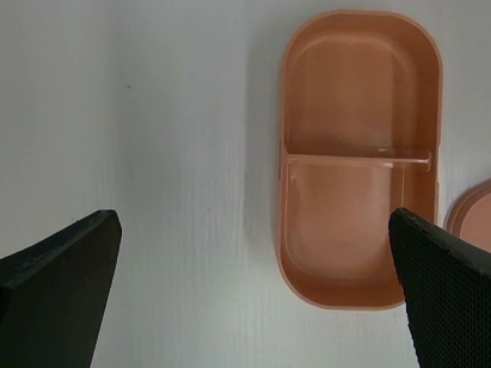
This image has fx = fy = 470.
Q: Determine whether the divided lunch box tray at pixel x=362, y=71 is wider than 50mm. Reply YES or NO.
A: YES
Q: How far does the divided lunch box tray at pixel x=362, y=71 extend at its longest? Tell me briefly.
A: Best guess, 193mm.
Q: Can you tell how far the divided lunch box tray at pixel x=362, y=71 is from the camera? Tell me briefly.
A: 329mm, roughly.
